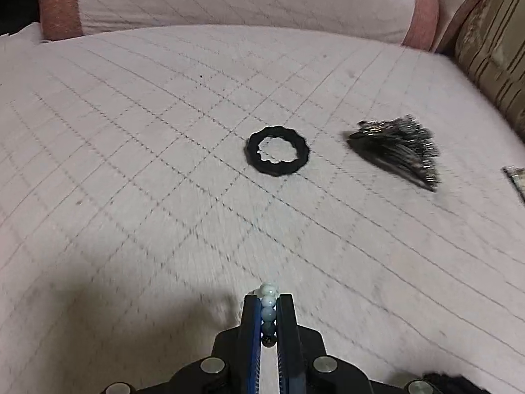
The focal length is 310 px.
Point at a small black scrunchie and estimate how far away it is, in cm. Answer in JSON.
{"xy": [266, 167], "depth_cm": 25.7}
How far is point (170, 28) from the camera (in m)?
0.389
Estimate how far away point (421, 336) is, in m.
0.199
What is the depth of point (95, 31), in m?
0.378
